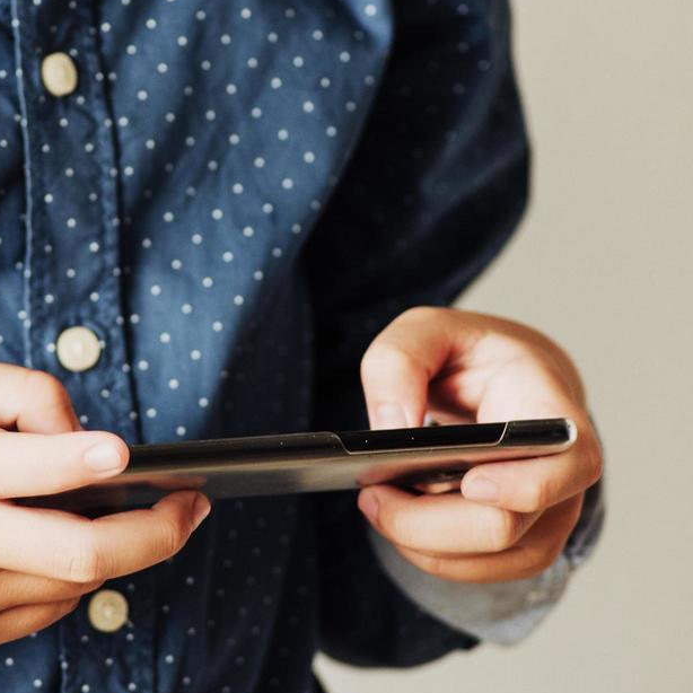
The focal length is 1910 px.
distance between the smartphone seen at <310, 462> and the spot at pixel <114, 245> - 142 millimetres
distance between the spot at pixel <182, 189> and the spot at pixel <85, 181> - 38 millimetres
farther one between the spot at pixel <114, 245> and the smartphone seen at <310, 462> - The spot at pixel <114, 245>
